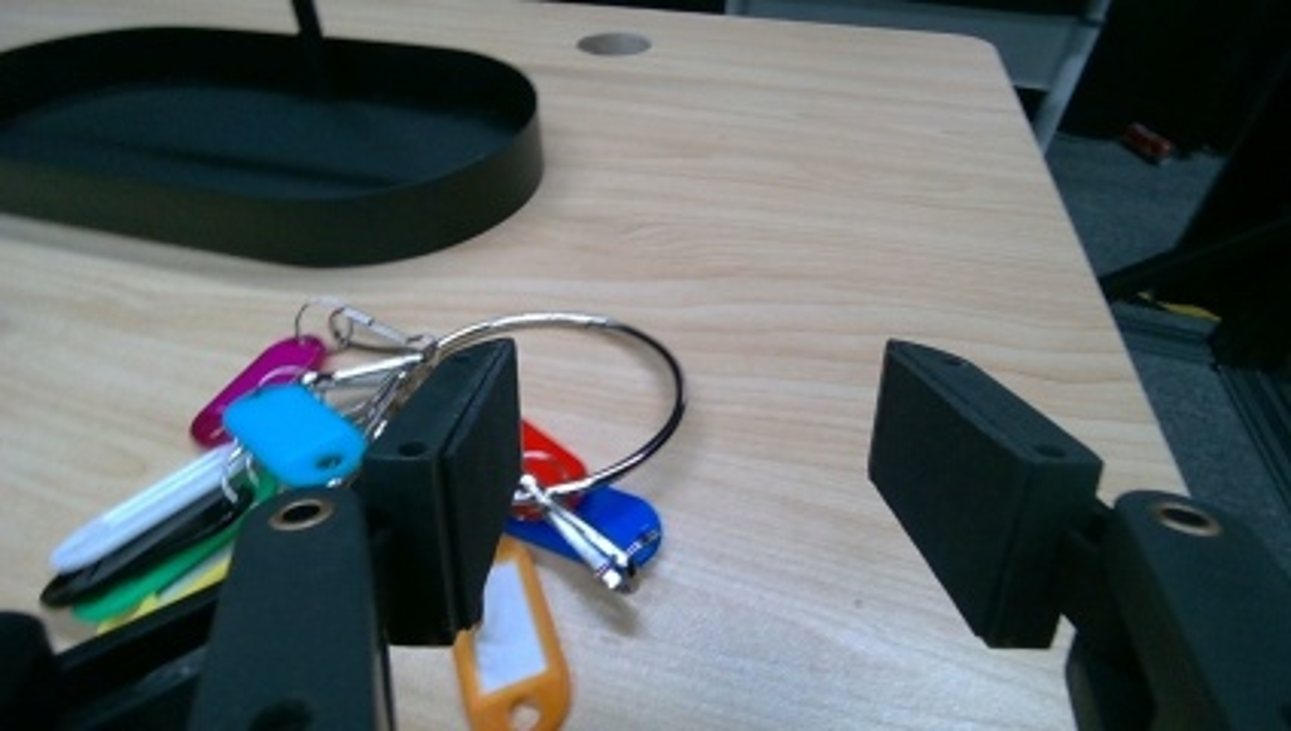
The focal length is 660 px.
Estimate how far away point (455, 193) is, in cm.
25.0
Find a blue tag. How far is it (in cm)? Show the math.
Location: (296, 437)
Opposite edges: (264, 465), (322, 407)
Apparent size = sqrt((322 - 264)^2 + (465 - 407)^2) = 82 px
Actual size ≈ 2.0 cm
Depth = focal length * actual size / apparent size = 660 * 2.0 / 82 = 16.1 cm
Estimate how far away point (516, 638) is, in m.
0.143
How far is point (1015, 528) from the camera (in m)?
0.070
